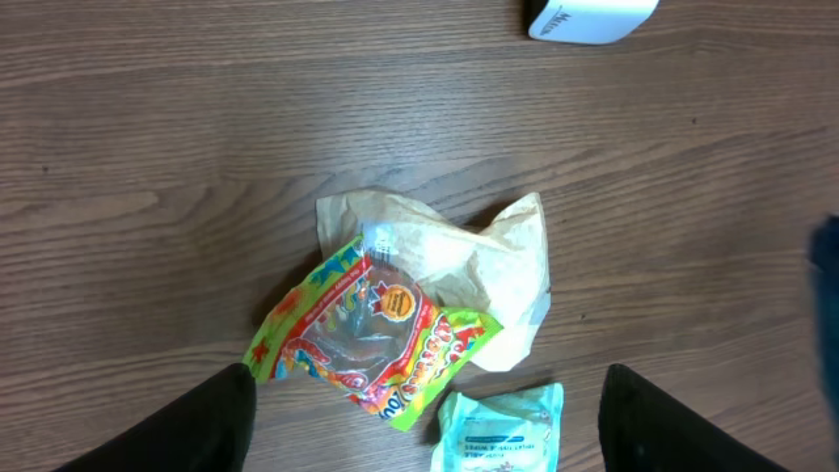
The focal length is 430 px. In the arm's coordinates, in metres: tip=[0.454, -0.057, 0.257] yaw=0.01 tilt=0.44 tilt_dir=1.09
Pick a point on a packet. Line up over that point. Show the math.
Packet: at (500, 430)
Spot straight below the gripper: (357, 267)
Gap right in the picture ≈ 0.120 m
Gap up in the picture ≈ -0.146 m
Picture right, in the arm's axes = (cos(yaw), sin(yaw)) = (cos(0.01), sin(0.01)) = (1.000, 0.010)
Picture up, in the arm's axes = (-sin(yaw), cos(yaw)) = (-0.010, 1.000)
Move = gap right × picture right + gap up × picture up = 0.120 × (1.000, 0.010) + (-0.146) × (-0.010, 1.000) = (0.121, -0.145) m
Target = tip + move = (0.454, -0.057) + (0.121, -0.145) = (0.575, -0.202) m
Length of the move = √(0.121² + (-0.145)²) = 0.189 m
Lined up already (within 0.02 m)? 0.189 ≥ 0.02, so no
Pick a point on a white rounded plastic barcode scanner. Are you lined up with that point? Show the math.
White rounded plastic barcode scanner: at (586, 21)
Spot straight below the gripper: (357, 267)
Gap right in the picture ≈ 0.181 m
Gap up in the picture ≈ 0.187 m
Picture right, in the arm's axes = (cos(yaw), sin(yaw)) = (cos(0.01), sin(0.01)) = (1.000, 0.010)
Picture up, in the arm's axes = (-sin(yaw), cos(yaw)) = (-0.010, 1.000)
Move = gap right × picture right + gap up × picture up = 0.181 × (1.000, 0.010) + 0.187 × (-0.010, 1.000) = (0.179, 0.189) m
Target = tip + move = (0.454, -0.057) + (0.179, 0.189) = (0.633, 0.132) m
Length of the move = √(0.179² + 0.189²) = 0.260 m
Lined up (within 0.02 m)? 0.260 ≥ 0.02, so no
